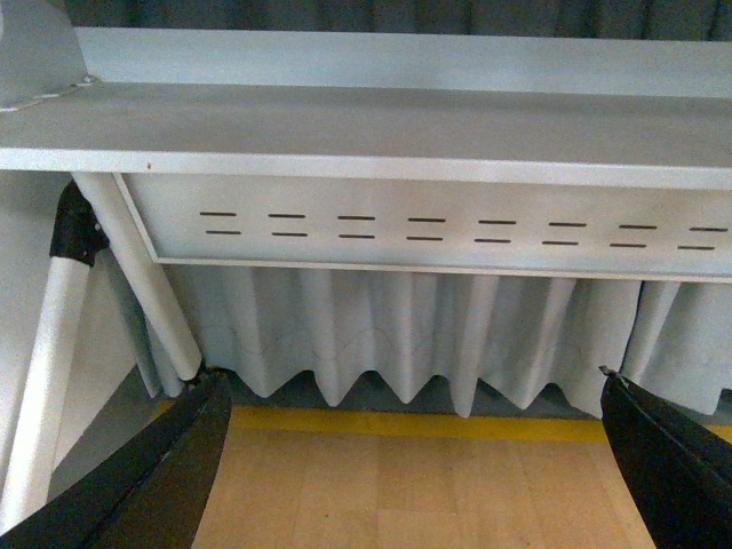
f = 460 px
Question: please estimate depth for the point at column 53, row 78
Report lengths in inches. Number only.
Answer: 20.0

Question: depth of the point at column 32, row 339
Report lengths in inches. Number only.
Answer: 21.9

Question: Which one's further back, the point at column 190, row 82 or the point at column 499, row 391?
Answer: point at column 499, row 391

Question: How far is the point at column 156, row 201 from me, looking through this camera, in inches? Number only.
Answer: 20.7

